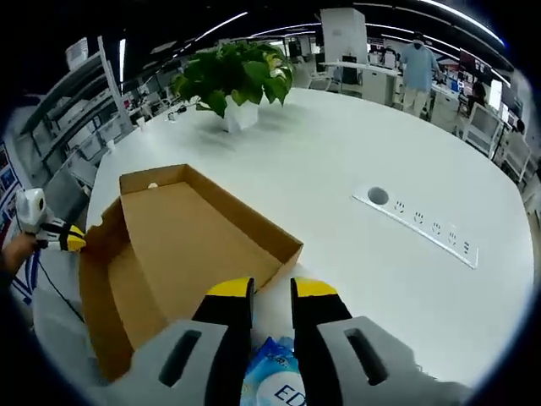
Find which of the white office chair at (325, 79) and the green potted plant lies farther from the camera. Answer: The white office chair sits farther back.
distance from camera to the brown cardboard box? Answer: It's about 8.2 in away.
